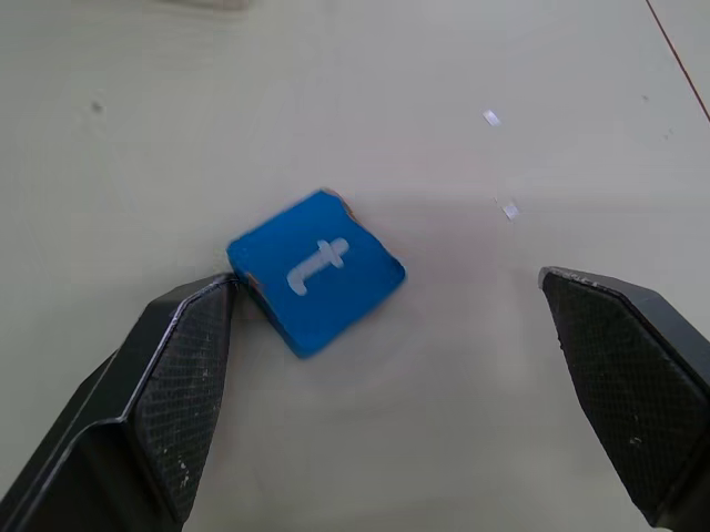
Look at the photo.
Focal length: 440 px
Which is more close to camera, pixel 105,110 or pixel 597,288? Pixel 597,288
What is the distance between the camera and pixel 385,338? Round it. 4 in
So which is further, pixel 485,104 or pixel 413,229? Pixel 485,104
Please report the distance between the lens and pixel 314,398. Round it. 4 in
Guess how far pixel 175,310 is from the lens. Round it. 3 in
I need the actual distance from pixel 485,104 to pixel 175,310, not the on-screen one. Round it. 5 in
